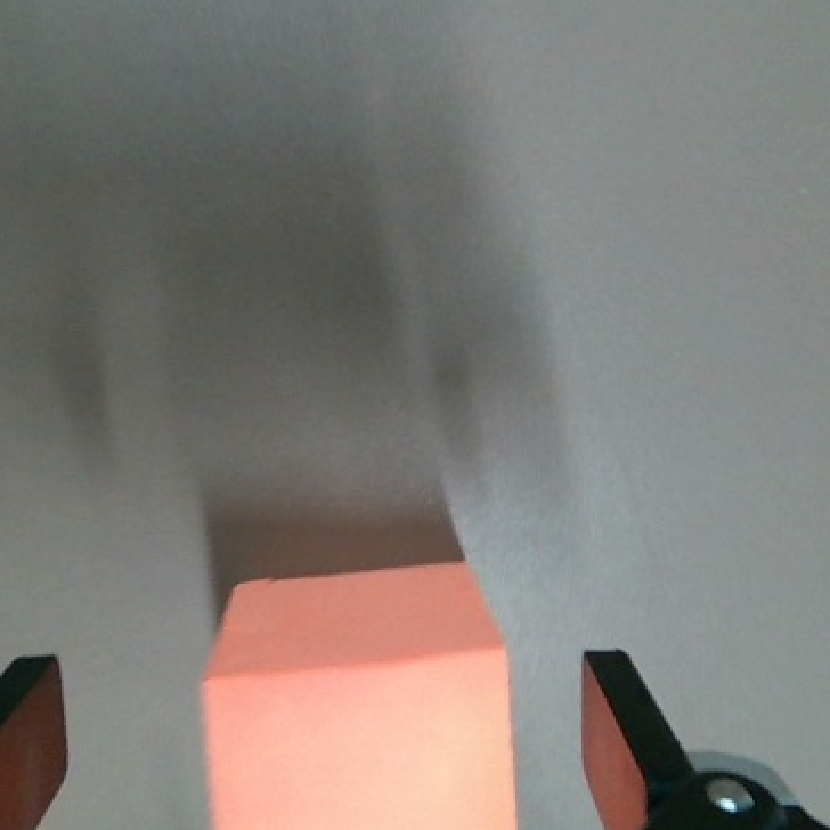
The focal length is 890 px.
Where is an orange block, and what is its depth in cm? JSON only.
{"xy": [356, 689], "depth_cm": 18.1}
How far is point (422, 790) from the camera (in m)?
0.18
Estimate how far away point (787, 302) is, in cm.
23.8
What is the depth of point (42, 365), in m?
0.23
